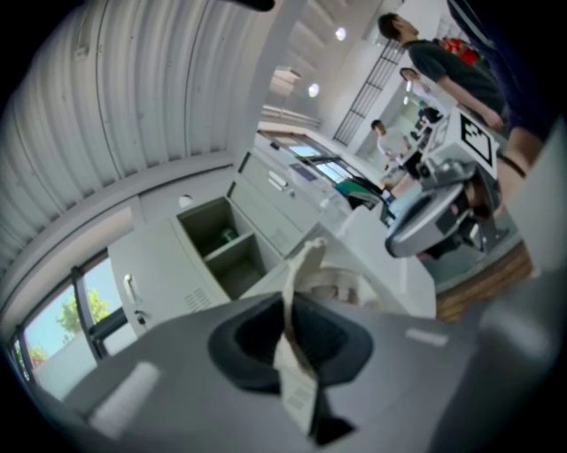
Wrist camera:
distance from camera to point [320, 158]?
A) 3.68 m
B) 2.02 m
A
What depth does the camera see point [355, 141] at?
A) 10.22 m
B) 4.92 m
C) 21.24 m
B
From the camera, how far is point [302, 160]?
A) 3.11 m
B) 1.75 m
A
